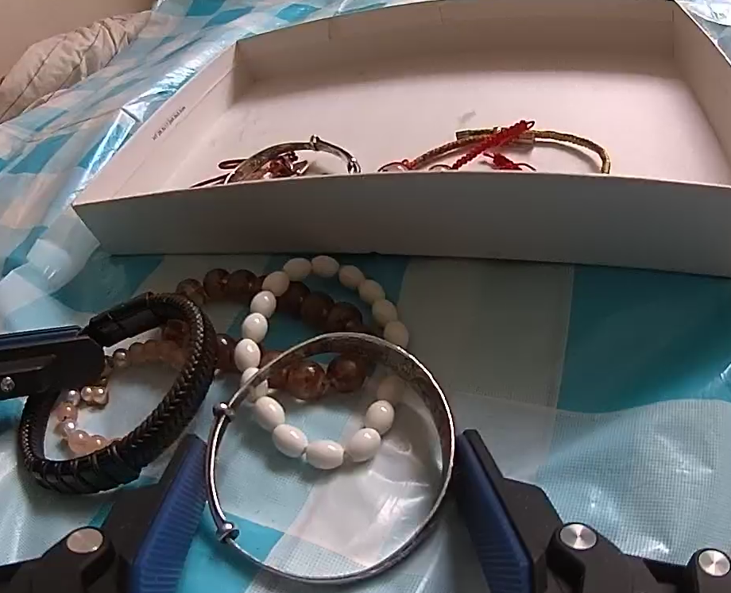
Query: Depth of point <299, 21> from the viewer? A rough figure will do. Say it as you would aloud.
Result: forty-nine centimetres
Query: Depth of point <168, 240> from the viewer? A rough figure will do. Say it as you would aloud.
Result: twenty centimetres
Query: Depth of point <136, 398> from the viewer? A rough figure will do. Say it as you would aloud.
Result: fifteen centimetres
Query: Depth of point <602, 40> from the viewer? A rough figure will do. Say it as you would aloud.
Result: twenty-three centimetres
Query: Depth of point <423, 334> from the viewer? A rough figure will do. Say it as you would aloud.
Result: fifteen centimetres
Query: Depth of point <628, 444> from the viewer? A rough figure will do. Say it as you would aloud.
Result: ten centimetres
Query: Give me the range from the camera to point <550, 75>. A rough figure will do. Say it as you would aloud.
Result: twenty-three centimetres
